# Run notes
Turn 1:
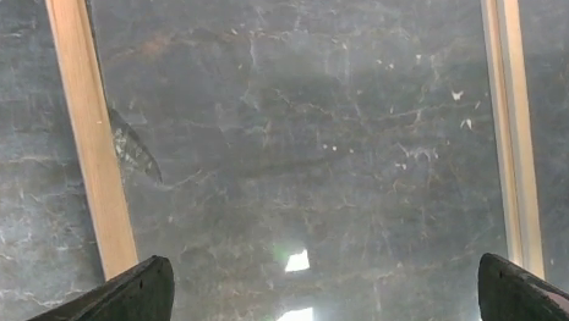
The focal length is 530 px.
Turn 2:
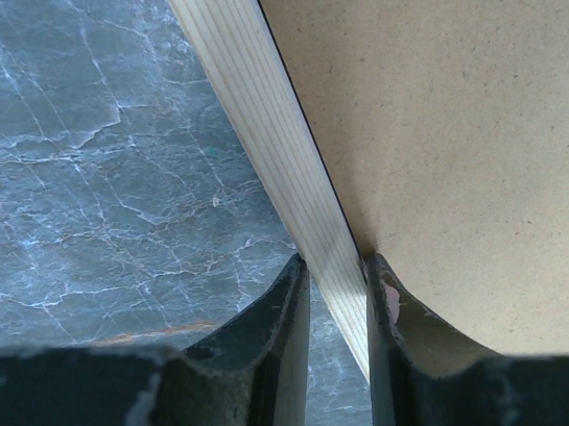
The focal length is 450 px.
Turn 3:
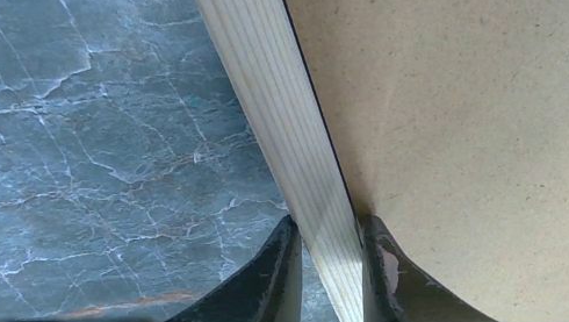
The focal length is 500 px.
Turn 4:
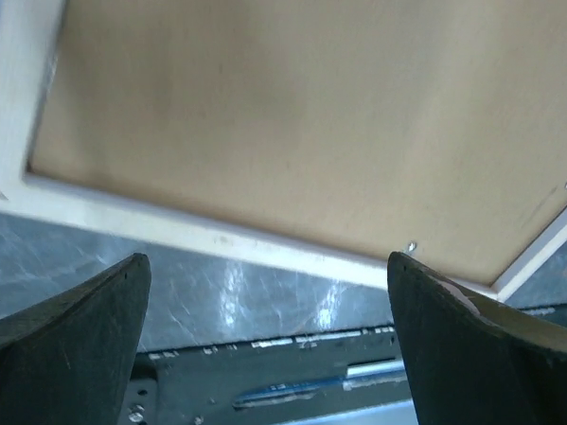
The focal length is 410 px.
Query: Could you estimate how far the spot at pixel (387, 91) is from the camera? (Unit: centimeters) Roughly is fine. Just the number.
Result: 20
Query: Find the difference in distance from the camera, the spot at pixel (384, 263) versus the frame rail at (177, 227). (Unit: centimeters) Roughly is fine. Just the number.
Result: 6
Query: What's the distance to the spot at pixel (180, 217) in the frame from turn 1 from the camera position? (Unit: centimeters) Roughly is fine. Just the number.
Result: 33
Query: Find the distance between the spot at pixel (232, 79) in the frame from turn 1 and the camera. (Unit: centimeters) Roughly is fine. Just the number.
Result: 35
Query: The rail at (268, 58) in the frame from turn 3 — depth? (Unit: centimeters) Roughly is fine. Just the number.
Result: 13
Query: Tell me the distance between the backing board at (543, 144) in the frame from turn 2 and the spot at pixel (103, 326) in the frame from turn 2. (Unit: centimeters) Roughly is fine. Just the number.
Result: 17
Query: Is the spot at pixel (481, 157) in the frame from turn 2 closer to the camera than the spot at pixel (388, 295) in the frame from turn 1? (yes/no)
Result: yes
